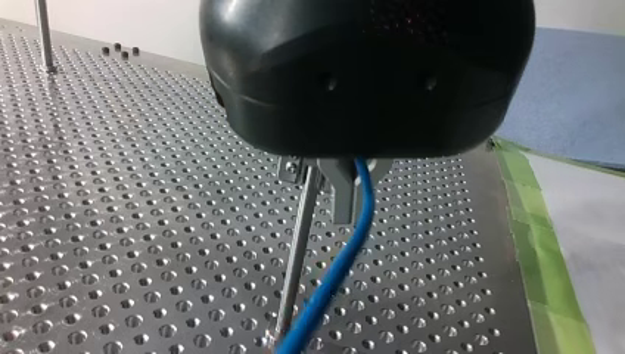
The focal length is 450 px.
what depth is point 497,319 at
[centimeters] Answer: 30.3 centimeters
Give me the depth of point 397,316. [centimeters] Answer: 28.8 centimeters
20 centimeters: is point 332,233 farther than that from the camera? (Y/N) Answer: Y
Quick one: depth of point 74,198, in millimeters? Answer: 336 millimeters
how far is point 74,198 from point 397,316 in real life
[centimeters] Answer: 24.9 centimeters
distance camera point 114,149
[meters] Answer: 0.410 meters
